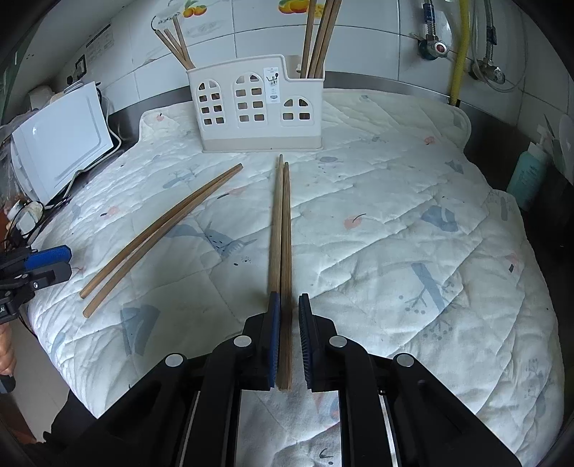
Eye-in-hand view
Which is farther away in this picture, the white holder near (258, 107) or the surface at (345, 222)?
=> white holder near (258, 107)
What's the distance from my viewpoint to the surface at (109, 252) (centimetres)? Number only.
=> 17.6
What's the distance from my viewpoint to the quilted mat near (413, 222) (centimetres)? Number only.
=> 18.0
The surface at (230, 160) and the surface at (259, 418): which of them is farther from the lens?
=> surface at (230, 160)
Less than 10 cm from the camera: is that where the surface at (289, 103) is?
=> no
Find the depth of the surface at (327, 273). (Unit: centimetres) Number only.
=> 15.1
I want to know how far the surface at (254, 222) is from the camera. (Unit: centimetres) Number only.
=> 19.1
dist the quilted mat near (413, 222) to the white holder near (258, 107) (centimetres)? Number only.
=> 23.8
